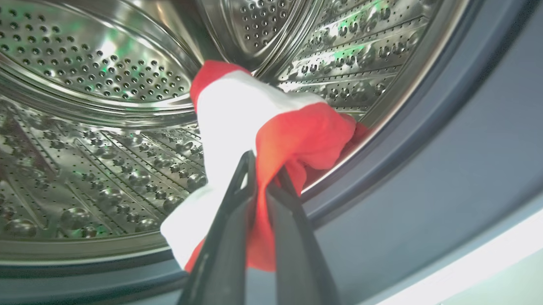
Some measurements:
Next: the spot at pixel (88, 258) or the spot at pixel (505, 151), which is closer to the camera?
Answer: When the spot at pixel (88, 258) and the spot at pixel (505, 151) are compared by distance to the camera, the closer is the spot at pixel (505, 151).
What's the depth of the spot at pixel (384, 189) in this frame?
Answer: The range from the camera to the spot at pixel (384, 189) is 17.3 cm.
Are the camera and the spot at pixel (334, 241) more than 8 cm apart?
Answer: Yes
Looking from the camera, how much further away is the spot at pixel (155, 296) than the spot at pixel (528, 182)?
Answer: The depth offset of the spot at pixel (155, 296) relative to the spot at pixel (528, 182) is 4.9 cm.
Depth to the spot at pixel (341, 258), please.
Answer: The camera is separated from the spot at pixel (341, 258) by 17.0 cm.
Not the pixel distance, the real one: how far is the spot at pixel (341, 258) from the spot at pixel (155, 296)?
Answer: The spot at pixel (341, 258) and the spot at pixel (155, 296) sit about 12.9 cm from each other.
